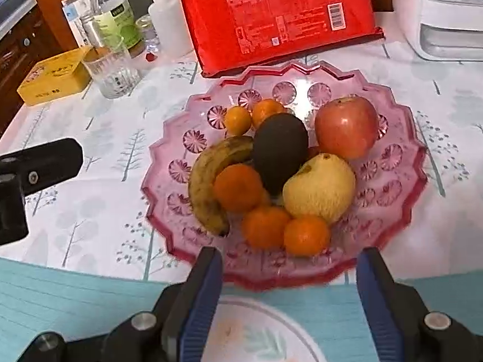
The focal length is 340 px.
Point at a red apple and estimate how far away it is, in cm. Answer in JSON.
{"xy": [345, 122], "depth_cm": 32.4}
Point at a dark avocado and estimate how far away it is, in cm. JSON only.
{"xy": [282, 137], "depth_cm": 34.0}
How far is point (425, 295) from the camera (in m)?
0.286
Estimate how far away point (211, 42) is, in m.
0.470
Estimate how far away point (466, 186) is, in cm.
35.0
